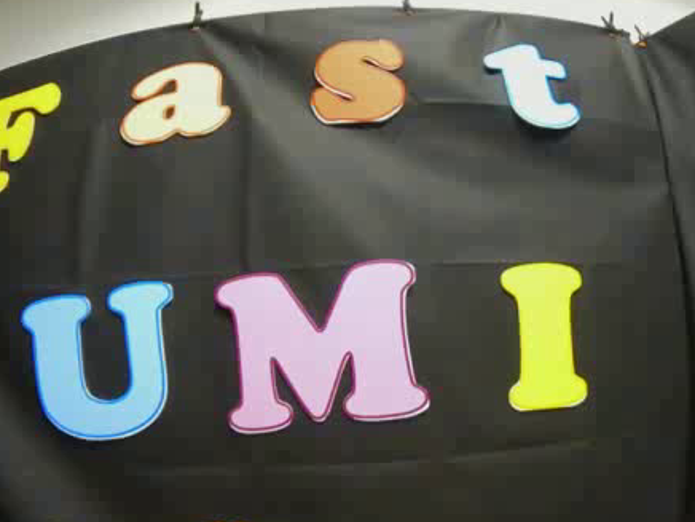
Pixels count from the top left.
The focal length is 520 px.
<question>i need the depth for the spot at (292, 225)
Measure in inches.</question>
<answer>36.5 inches</answer>
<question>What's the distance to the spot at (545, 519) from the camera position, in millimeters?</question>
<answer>817 millimeters</answer>
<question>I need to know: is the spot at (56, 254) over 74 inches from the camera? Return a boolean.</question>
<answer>False</answer>
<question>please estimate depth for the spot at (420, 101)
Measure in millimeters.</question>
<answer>1062 millimeters</answer>
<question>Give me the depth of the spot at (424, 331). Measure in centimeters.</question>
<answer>90.2 centimeters</answer>
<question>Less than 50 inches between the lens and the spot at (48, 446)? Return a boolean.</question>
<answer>True</answer>
